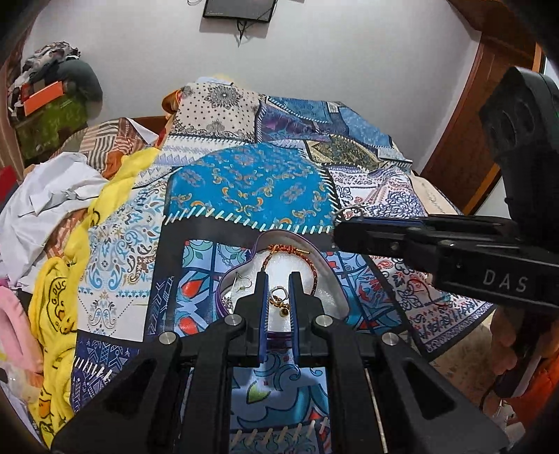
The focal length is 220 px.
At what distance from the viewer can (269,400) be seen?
0.11m

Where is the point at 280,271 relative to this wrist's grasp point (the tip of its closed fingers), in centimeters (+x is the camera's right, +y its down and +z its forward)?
(0.0, 0.4, 4.8)

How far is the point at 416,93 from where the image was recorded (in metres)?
1.32

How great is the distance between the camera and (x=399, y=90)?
4.307ft

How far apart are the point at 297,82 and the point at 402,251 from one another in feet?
4.93

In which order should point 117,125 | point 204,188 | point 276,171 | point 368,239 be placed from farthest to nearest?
point 117,125 → point 276,171 → point 204,188 → point 368,239

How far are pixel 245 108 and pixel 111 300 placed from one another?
1.817 ft

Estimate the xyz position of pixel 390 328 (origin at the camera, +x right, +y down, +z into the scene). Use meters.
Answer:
(0.088, 0.083, 0.141)

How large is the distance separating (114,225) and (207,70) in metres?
1.33

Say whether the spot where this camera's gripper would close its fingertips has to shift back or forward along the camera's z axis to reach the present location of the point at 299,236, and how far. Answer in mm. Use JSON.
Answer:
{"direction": "forward", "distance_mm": 65}

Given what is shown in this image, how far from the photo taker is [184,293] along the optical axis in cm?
15.6

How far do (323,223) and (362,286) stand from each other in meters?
0.10

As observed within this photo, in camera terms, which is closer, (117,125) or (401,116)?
(117,125)

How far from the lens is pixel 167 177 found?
23.4 centimetres

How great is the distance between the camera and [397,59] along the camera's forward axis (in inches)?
43.04

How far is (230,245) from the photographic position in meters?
0.20

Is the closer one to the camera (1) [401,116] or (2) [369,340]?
(2) [369,340]

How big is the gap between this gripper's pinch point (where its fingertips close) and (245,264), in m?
0.04

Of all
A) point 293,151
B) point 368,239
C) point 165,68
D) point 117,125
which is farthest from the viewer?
point 165,68

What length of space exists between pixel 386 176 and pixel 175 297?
36.0 centimetres

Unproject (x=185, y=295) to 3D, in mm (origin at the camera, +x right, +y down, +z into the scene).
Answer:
(-77, 56, 155)

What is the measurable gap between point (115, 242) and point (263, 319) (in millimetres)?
199

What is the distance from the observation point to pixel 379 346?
0.06 meters

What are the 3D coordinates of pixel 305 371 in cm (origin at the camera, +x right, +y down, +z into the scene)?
(1.9, 10.8, 13.2)

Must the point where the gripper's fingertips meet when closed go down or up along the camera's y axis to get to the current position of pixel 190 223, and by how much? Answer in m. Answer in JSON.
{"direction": "up", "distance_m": 0.036}

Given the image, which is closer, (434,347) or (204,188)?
(434,347)

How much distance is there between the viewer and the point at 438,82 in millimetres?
1218
